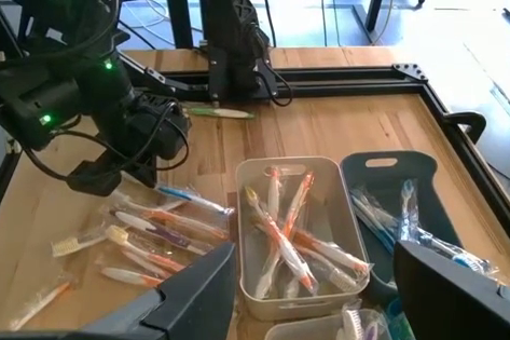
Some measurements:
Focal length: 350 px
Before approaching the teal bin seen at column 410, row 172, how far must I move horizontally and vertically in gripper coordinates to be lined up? 16.5 cm right and 9.2 cm down.
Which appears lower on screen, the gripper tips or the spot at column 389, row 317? The spot at column 389, row 317.
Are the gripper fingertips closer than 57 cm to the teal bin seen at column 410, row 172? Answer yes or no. Yes.
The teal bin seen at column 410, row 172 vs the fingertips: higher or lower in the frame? Higher.
